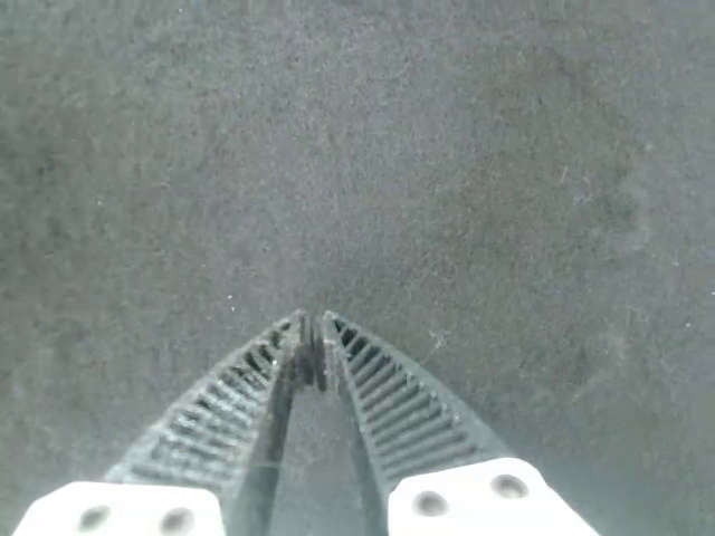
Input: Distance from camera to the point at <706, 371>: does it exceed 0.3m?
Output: no
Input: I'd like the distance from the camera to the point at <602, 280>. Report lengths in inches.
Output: approximately 6.1in
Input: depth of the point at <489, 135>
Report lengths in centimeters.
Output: approximately 15.1cm
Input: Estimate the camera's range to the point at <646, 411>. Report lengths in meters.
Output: approximately 0.156m
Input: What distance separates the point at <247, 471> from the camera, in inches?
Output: approximately 3.2in
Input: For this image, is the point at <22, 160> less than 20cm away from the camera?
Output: yes
